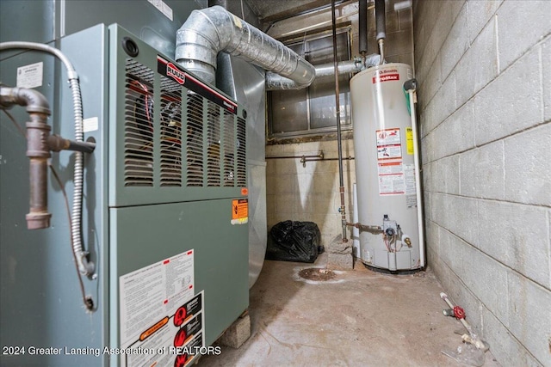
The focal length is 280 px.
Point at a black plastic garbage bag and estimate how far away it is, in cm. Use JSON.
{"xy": [294, 241], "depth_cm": 222.5}
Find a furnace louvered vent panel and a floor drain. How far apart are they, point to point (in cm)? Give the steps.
Furnace louvered vent panel: pixel (180, 134), depth ≈ 95.8 cm
Floor drain: pixel (317, 274), depth ≈ 189.2 cm
Gap across the image ≈ 99.0 cm
Depth gap = 189.2 - 95.8 = 93.4 cm
Total distance = √(gap across the image² + depth gap²) = √(99.0² + 93.4²) = 136.1 cm
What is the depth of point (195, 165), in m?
1.012
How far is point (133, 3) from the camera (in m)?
1.064
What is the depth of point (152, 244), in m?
0.862
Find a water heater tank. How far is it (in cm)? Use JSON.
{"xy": [385, 168], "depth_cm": 181.1}
